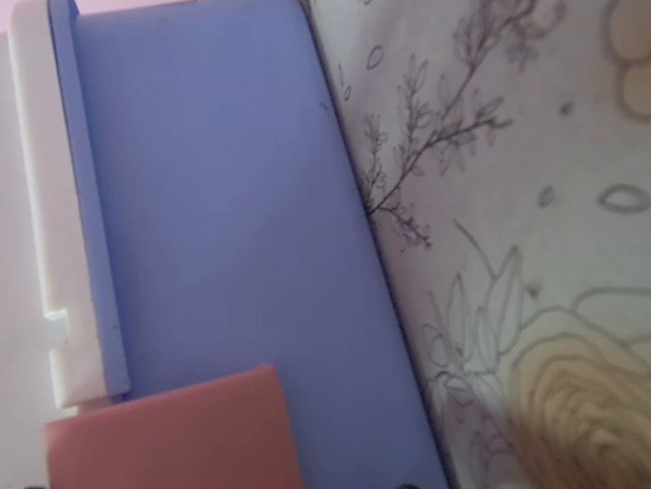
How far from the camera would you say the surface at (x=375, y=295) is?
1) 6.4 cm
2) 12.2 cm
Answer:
2
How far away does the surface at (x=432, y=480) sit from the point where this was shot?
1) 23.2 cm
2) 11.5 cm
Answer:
2
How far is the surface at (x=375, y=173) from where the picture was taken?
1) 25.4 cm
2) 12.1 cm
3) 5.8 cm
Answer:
2
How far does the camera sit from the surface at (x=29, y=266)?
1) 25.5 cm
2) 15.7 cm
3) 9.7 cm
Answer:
3
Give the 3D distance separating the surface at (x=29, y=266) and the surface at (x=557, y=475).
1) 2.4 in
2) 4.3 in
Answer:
2
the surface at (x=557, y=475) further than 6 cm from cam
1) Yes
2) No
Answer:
1
